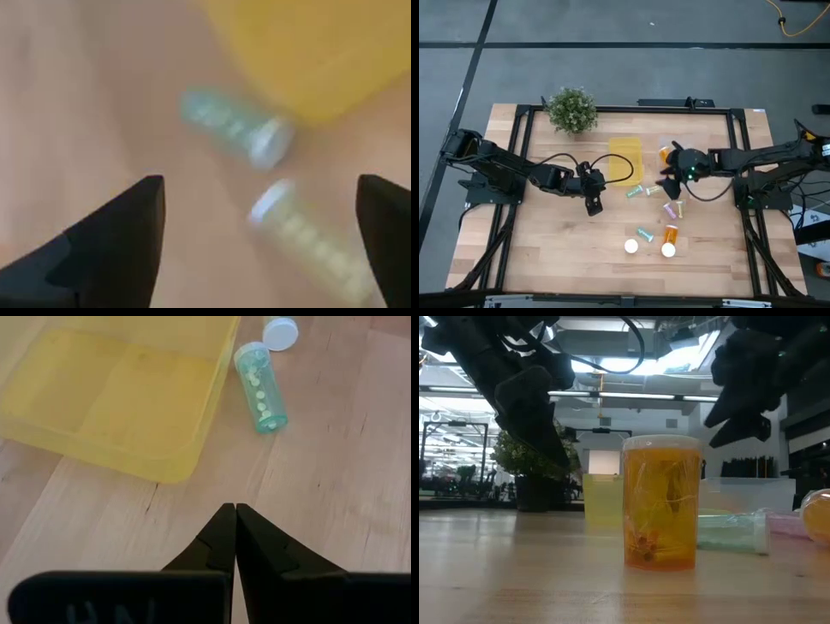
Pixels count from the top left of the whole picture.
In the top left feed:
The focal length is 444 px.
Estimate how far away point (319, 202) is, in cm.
22.1
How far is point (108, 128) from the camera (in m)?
0.281
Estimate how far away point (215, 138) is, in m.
0.253
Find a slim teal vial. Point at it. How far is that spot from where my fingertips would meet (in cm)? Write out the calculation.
Where the fingertips would meet: at (273, 193), depth ≈ 10.9 cm
Slim teal vial: at (233, 125), depth ≈ 24.2 cm
Ahead = object depth − fingertip depth = 24.2 − 10.9 = 13.3 cm
Right of the fingertips ≈ -0.9 cm
Down from the fingertips ≈ -1.4 cm
Total distance = √(ahead² + right² + down²) = √(13.3² + (-0.9)² + (-1.4)²) = 13.4 cm
